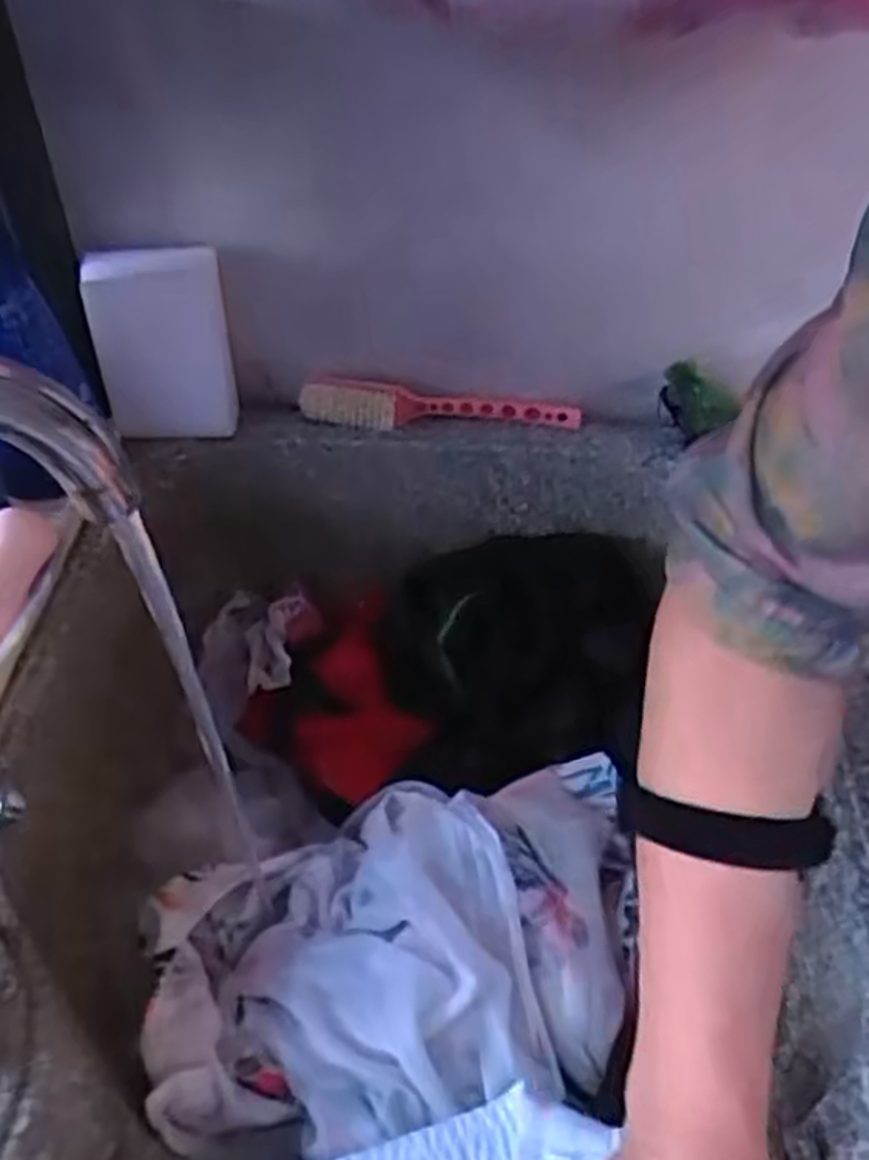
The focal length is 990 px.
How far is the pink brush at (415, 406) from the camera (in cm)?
78.0
